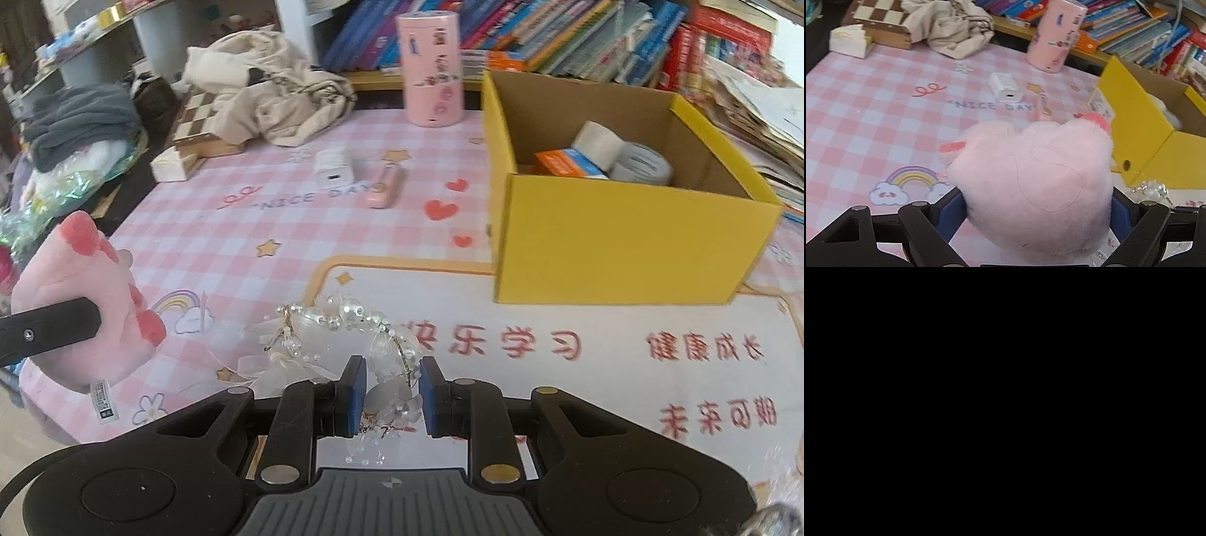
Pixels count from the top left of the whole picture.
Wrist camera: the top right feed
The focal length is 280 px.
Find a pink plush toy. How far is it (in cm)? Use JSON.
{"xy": [1035, 182], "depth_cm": 11.6}
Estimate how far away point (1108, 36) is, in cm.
74.3
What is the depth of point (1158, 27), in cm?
74.0
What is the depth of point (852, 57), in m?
0.40
